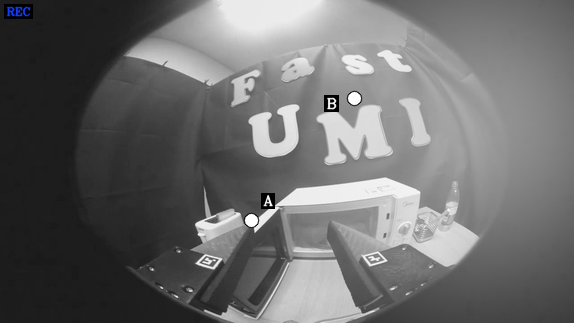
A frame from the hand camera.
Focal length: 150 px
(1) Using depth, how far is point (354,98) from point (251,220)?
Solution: about 99.3 cm
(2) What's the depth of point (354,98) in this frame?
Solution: about 63.5 cm
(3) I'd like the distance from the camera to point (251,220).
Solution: about 83.6 cm
